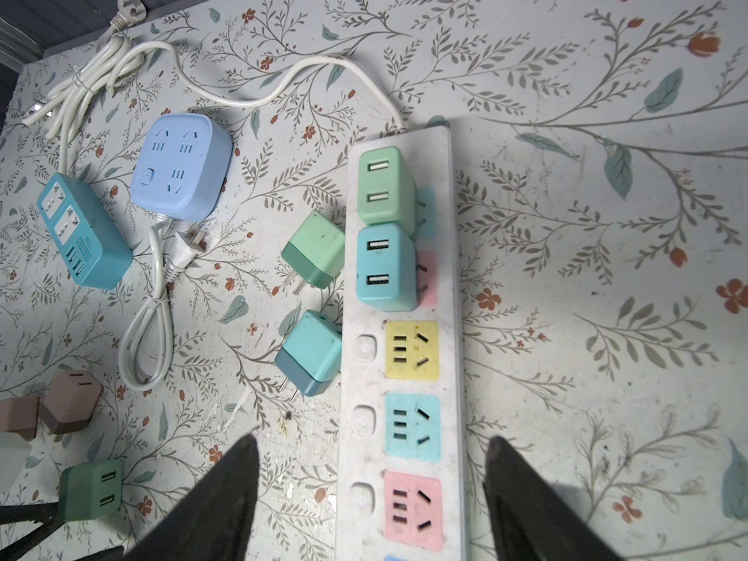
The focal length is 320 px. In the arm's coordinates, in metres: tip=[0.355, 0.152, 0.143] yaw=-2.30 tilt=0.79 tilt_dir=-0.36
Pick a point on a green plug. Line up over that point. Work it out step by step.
Green plug: pixel (383, 184)
Going straight down, the gripper lands at: (427, 407)
Gap right in the picture ~ -0.010 m
Gap up in the picture ~ 0.113 m
Picture right, in the arm's axes = (cos(yaw), sin(yaw)) = (cos(-2.30), sin(-2.30)) = (-0.666, -0.746)
Picture up, in the arm's axes = (-sin(yaw), cos(yaw)) = (0.746, -0.666)
Move = gap right * picture right + gap up * picture up = -0.010 * (-0.666, -0.746) + 0.113 * (0.746, -0.666) = (0.091, -0.068) m
Target = tip + move = (0.355, 0.152) + (0.091, -0.068) = (0.446, 0.084) m
Length of the move = sqrt(0.091**2 + (-0.068)**2) = 0.114 m
Lined up to begin with (within 0.02 m)? 0.114 >= 0.02, so no
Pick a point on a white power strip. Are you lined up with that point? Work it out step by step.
White power strip: pixel (406, 340)
Going straight down, the gripper lands at: (427, 407)
Gap right in the picture ~ -0.011 m
Gap up in the picture ~ 0.037 m
Picture right, in the arm's axes = (cos(yaw), sin(yaw)) = (cos(-2.30), sin(-2.30)) = (-0.666, -0.746)
Picture up, in the arm's axes = (-sin(yaw), cos(yaw)) = (0.746, -0.666)
Move = gap right * picture right + gap up * picture up = -0.011 * (-0.666, -0.746) + 0.037 * (0.746, -0.666) = (0.035, -0.016) m
Target = tip + move = (0.355, 0.152) + (0.035, -0.016) = (0.390, 0.136) m
Length of the move = sqrt(0.035**2 + (-0.016)**2) = 0.038 m
Lined up (within 0.02 m)? 0.038 >= 0.02, so no
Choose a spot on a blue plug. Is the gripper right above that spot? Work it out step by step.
Blue plug: pixel (383, 267)
Going straight down, the gripper lands at: (427, 407)
Gap right in the picture ~ -0.012 m
Gap up in the picture ~ 0.070 m
Picture right, in the arm's axes = (cos(yaw), sin(yaw)) = (cos(-2.30), sin(-2.30)) = (-0.666, -0.746)
Picture up, in the arm's axes = (-sin(yaw), cos(yaw)) = (0.746, -0.666)
Move = gap right * picture right + gap up * picture up = -0.012 * (-0.666, -0.746) + 0.070 * (0.746, -0.666) = (0.060, -0.038) m
Target = tip + move = (0.355, 0.152) + (0.060, -0.038) = (0.415, 0.114) m
Length of the move = sqrt(0.060**2 + (-0.038)**2) = 0.071 m
Lined up (within 0.02 m)? 0.071 >= 0.02, so no
